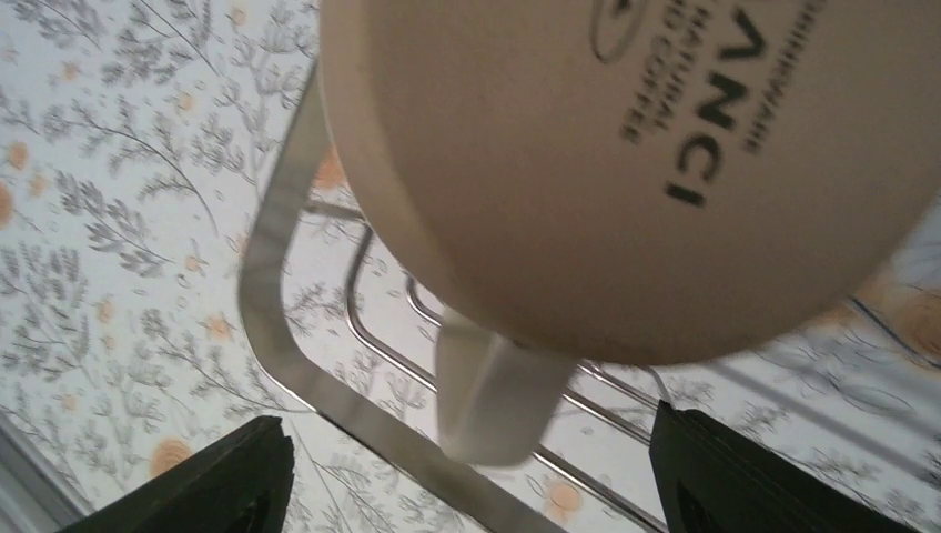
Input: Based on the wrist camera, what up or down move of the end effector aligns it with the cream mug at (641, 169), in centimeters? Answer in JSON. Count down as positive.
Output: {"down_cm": -5.7}
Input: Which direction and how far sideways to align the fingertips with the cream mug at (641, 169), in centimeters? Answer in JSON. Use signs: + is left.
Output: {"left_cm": -2.0}
